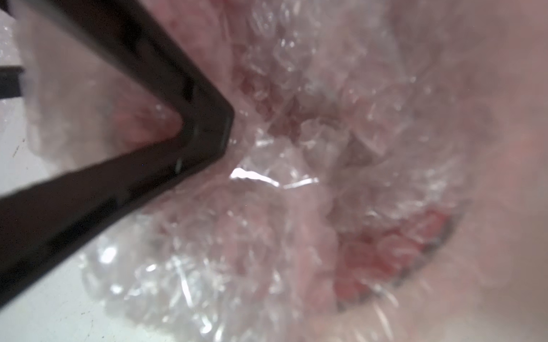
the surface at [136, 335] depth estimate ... 6.4in
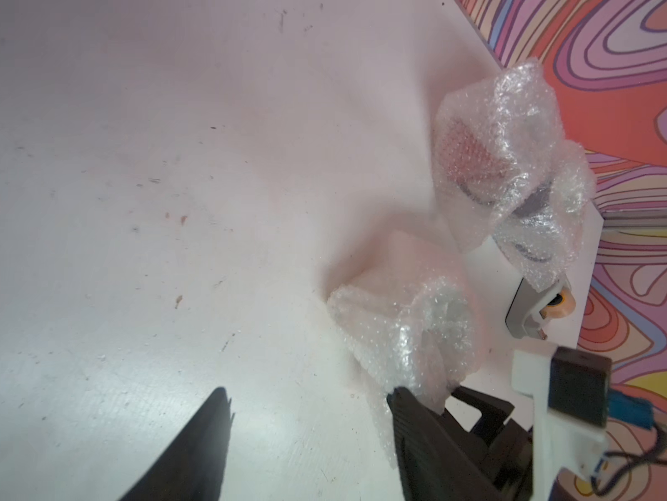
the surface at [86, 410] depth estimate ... 7.5in
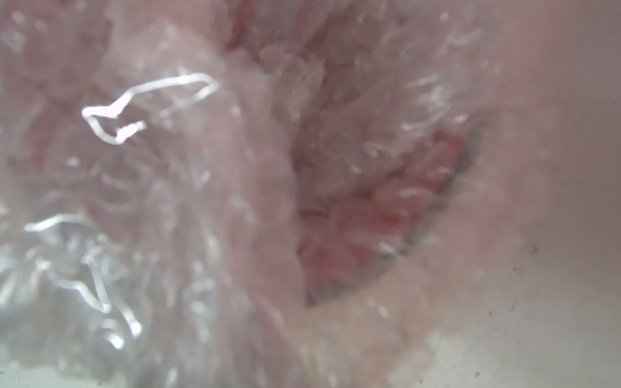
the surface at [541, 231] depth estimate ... 6.3in
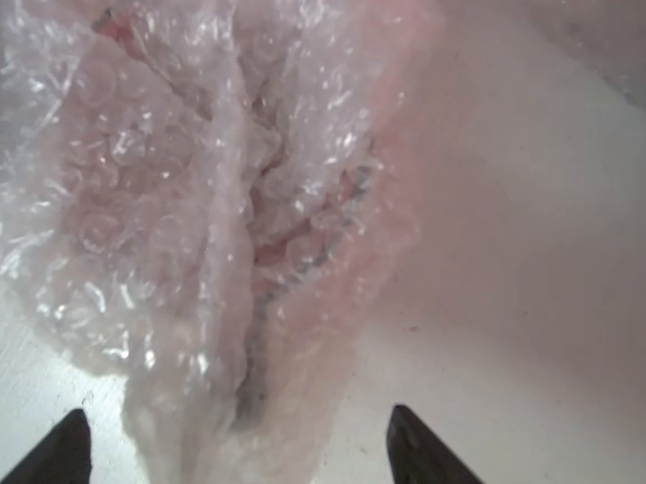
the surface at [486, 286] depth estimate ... 7.2in
